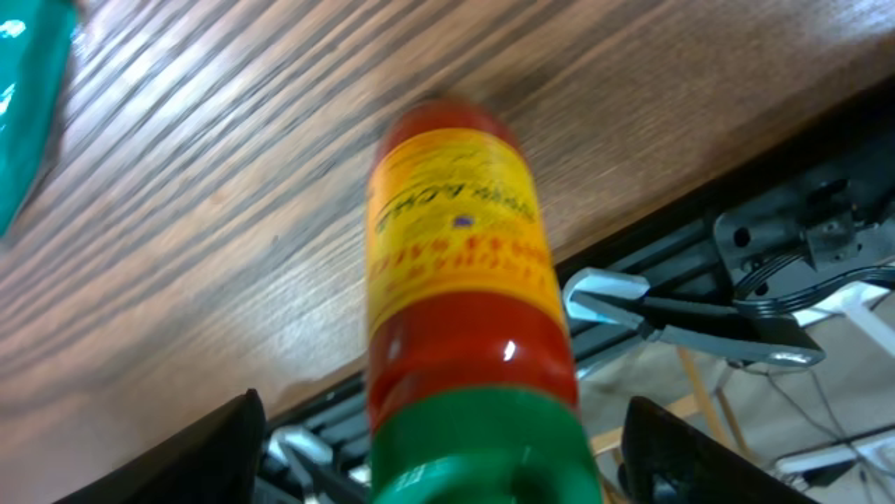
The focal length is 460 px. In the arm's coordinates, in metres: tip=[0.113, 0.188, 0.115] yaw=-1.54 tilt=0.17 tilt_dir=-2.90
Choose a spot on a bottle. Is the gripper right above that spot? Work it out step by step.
Bottle: pixel (480, 441)
Where the gripper would land: (434, 165)
Offset right in the picture ≈ 0.005 m
Offset up in the picture ≈ 0.020 m (measured parallel to the ground, though from here the point appears below the landing spot)
Picture right, in the arm's axes = (cos(yaw), sin(yaw)) = (cos(-1.54), sin(-1.54)) = (0.031, -1.000)
Picture up, in the arm's axes = (-sin(yaw), cos(yaw)) = (1.000, 0.031)
Move = offset right × picture right + offset up × picture up = 0.005 × (0.031, -1.000) + 0.020 × (1.000, 0.031) = (0.020, -0.004) m
New position = tip + move = (0.113, 0.188) + (0.020, -0.004) = (0.133, 0.184) m
Distance to move = √(0.020² + (-0.004)²) = 0.02040 m
Lined up (within 0.02 m)? 0.02040 ≥ 0.02, so no
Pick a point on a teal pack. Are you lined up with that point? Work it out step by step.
Teal pack: pixel (48, 20)
Where the gripper would land: (434, 165)
Offset right in the picture ≈ -0.134 m
Offset up in the picture ≈ 0.061 m
Picture right, in the arm's axes = (cos(yaw), sin(yaw)) = (cos(-1.54), sin(-1.54)) = (0.031, -1.000)
Picture up, in the arm's axes = (-sin(yaw), cos(yaw)) = (1.000, 0.031)
Move = offset right × picture right + offset up × picture up = -0.134 × (0.031, -1.000) + 0.061 × (1.000, 0.031) = (0.057, 0.136) m
New position = tip + move = (0.113, 0.188) + (0.057, 0.136) = (0.170, 0.324) m
Distance to move = √(0.057² + 0.136²) = 0.147 m
Lined up (within 0.02 m)? 0.147 ≥ 0.02, so no
